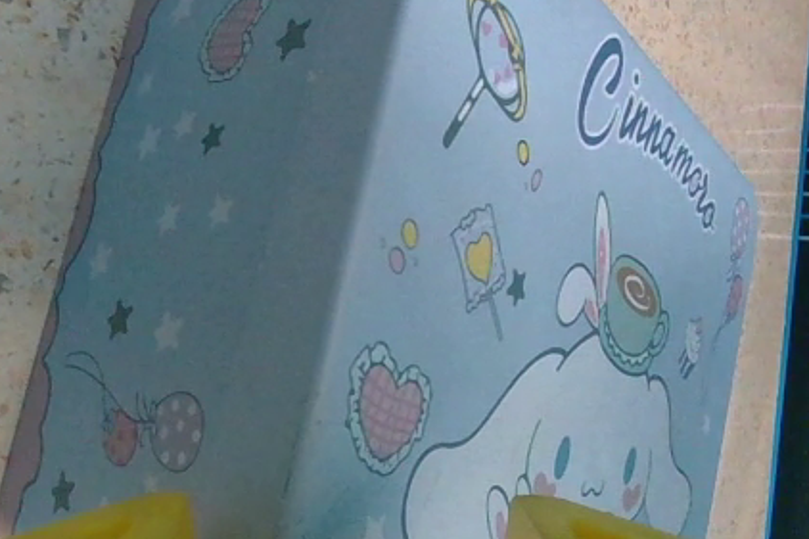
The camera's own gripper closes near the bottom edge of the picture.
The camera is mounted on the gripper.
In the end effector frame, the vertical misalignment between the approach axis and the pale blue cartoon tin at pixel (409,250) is three centimetres up.
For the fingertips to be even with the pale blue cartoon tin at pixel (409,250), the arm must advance two centimetres.
